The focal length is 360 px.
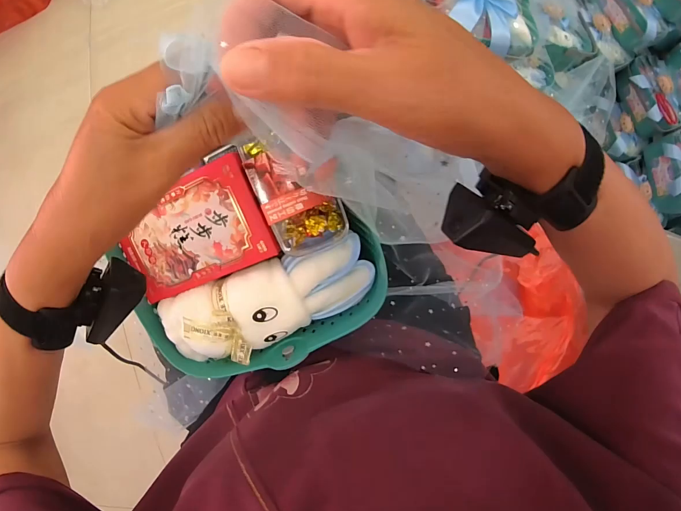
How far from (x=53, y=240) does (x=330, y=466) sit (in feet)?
0.677

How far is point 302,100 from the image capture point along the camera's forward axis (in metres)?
0.116

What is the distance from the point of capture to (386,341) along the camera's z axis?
33.9 cm

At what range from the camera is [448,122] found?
0.119 meters

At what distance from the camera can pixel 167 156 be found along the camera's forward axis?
14.9 centimetres

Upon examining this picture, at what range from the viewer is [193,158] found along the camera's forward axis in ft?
0.525

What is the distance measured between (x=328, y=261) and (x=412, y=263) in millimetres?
123

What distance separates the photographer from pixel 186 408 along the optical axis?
39.7 cm

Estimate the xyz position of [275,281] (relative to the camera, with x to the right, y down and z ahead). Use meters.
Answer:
(-0.056, 0.022, 0.303)

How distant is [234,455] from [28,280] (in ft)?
0.564

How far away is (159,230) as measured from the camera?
0.945 ft

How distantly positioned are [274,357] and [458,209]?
0.215 meters

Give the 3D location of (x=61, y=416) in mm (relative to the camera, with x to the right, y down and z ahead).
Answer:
(-329, 205, 304)

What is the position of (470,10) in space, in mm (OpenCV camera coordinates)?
(209, -339, 397)

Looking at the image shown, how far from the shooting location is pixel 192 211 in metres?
0.285

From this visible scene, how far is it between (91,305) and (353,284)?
0.222 m

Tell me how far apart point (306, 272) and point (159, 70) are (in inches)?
8.28

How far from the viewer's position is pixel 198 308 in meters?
0.297
